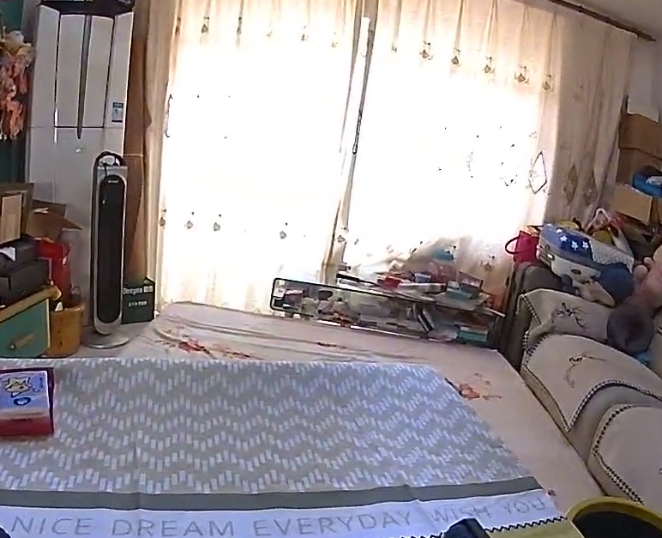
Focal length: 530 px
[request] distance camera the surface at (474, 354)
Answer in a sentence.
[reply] The distance from the camera to the surface at (474, 354) comes out to 2.65 m.
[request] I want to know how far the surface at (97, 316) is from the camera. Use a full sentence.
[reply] The z-distance from the camera to the surface at (97, 316) is 2.48 m.
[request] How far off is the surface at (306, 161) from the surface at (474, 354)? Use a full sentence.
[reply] The straight-line distance between the surface at (474, 354) and the surface at (306, 161) is 1.40 m.
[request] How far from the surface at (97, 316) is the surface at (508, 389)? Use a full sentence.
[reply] The distance of the surface at (508, 389) from the surface at (97, 316) is about 2.01 m.
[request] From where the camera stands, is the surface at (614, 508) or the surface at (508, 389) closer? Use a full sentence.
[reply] For the surface at (614, 508) versus the surface at (508, 389), closer to the camera is the surface at (614, 508).
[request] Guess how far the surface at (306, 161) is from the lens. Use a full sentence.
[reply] The surface at (306, 161) appears at a camera distance of 3.01 m.
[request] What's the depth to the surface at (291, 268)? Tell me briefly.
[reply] The camera depth at the surface at (291, 268) is 3.11 m.
